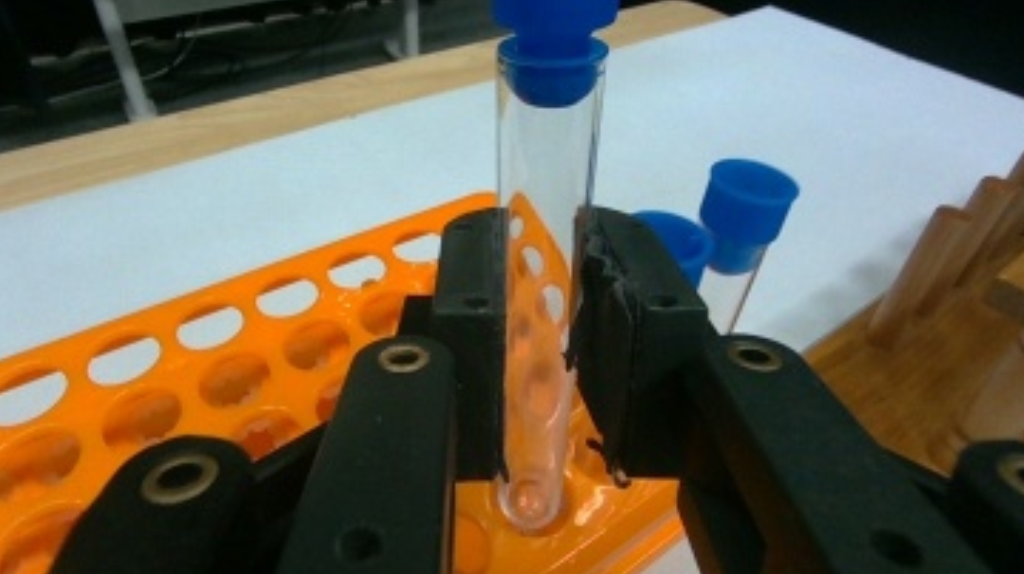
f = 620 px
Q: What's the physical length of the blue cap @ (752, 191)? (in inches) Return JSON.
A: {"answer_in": 0.9}
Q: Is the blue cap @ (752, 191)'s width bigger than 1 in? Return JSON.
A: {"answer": false}
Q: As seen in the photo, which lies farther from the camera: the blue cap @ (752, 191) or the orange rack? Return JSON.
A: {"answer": "orange rack"}
